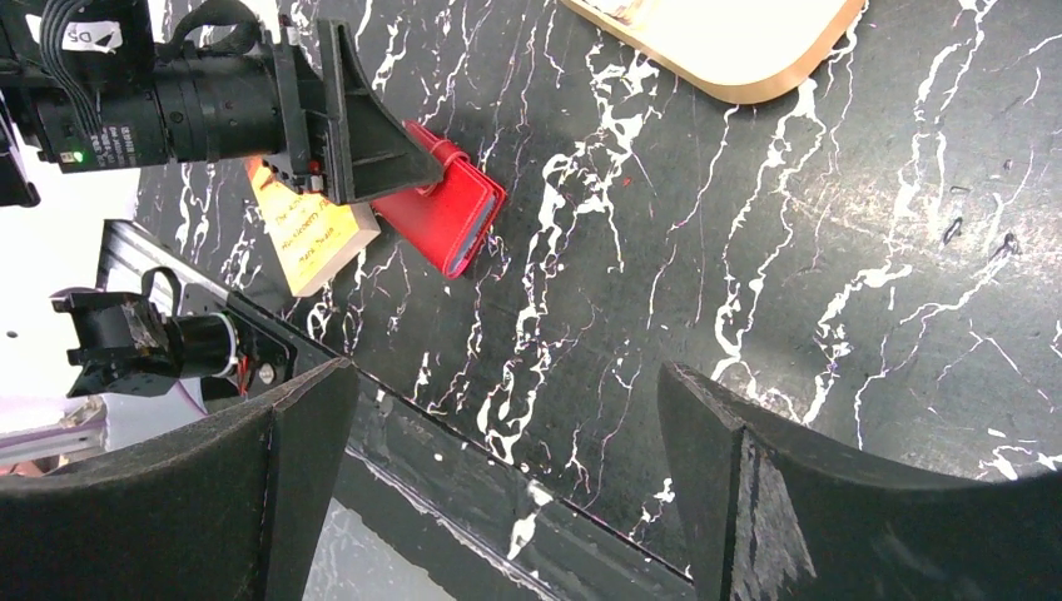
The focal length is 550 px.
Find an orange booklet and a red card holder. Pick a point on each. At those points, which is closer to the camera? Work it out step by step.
Orange booklet: at (322, 232), depth ≈ 45.5 cm
Red card holder: at (440, 213), depth ≈ 38.4 cm
Comparison: 38.4 < 45.5
Closer: red card holder
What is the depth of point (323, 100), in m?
0.31
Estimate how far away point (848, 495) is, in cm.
6.2
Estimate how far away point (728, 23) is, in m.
0.30
